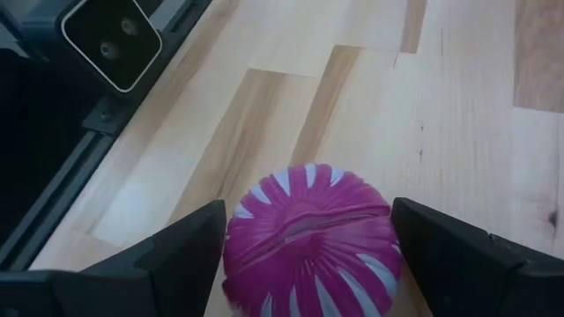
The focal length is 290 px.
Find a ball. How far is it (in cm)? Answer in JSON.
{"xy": [312, 255], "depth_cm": 8.5}
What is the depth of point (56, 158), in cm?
15.5
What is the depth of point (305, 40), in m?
0.168
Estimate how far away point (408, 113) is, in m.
0.133
